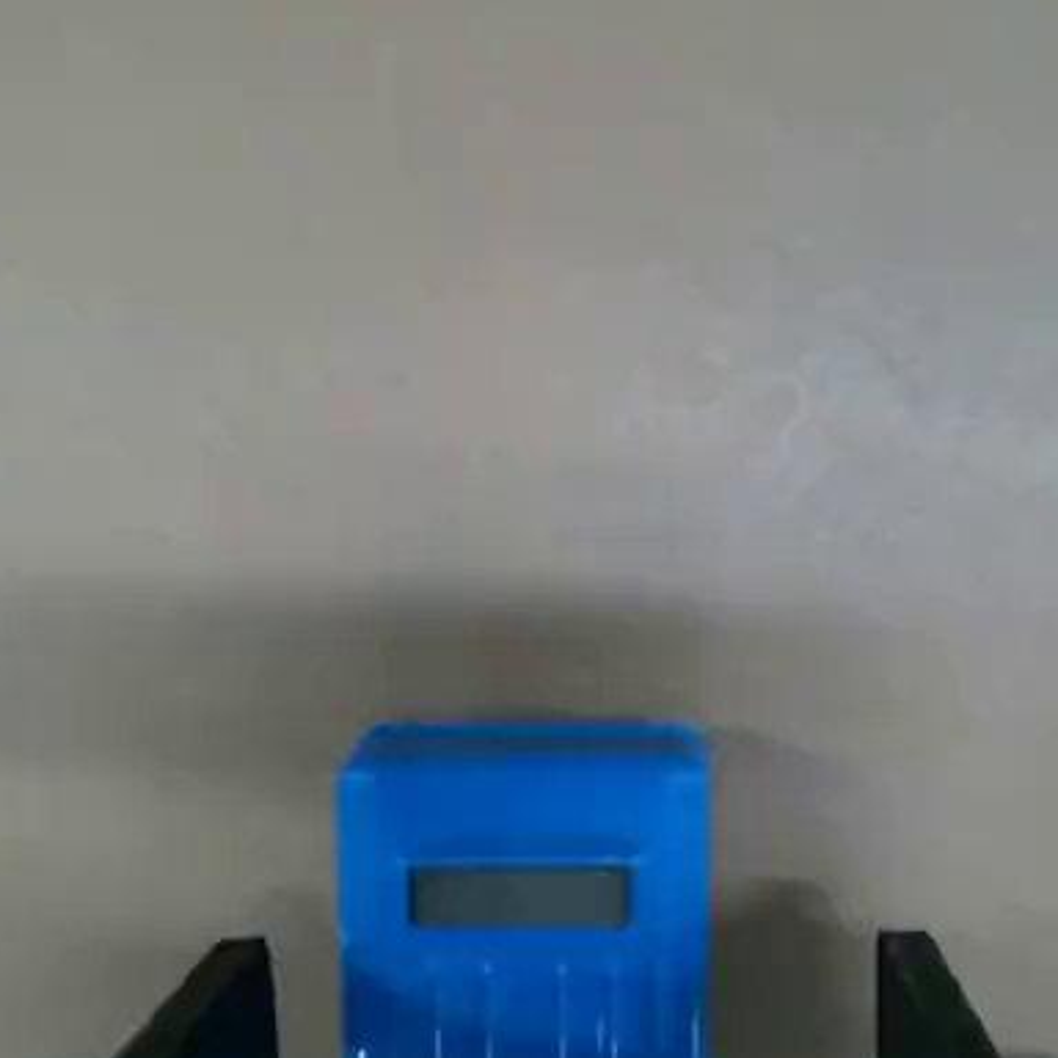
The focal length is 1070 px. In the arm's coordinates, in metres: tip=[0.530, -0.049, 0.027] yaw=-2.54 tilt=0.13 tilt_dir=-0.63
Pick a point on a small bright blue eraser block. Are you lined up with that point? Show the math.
Small bright blue eraser block: pixel (527, 932)
Going straight down, the gripper lands at: (584, 945)
Gap right in the image ~ -0.007 m
Gap up in the image ~ 0.005 m
Image right, in the arm's axes = (cos(yaw), sin(yaw)) = (cos(-2.54), sin(-2.54)) = (-0.824, -0.566)
Image up, in the arm's axes = (-sin(yaw), cos(yaw)) = (0.566, -0.824)
Move = gap right * image right + gap up * image up = -0.007 * (-0.824, -0.566) + 0.005 * (0.566, -0.824) = (0.009, 0.000) m
New position = tip + move = (0.530, -0.049) + (0.009, 0.000) = (0.539, -0.049) m
Distance to move = sqrt(0.009**2 + 0.000**2) = 0.009 m
Lined up (within 0.02 m)? 0.009 < 0.02, so yes
